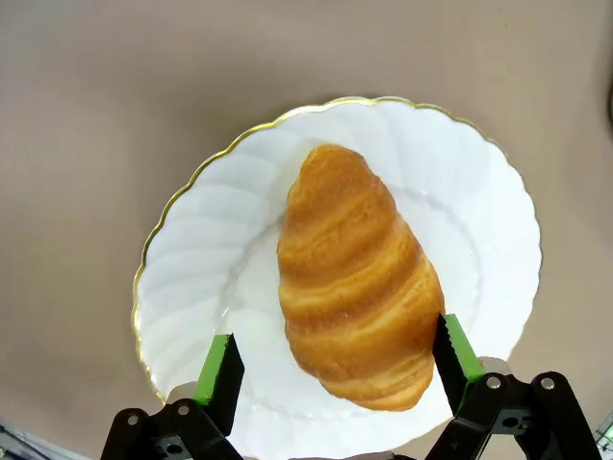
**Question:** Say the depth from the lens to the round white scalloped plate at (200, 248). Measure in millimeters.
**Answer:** 145

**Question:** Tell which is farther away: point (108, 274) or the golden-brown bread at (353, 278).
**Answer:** point (108, 274)

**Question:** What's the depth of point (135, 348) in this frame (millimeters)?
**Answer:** 169

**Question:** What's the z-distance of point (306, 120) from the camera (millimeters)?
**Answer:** 132

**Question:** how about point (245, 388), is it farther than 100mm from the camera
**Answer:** Yes

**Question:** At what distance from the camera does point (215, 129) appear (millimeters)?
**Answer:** 139

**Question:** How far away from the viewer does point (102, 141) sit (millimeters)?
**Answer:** 131

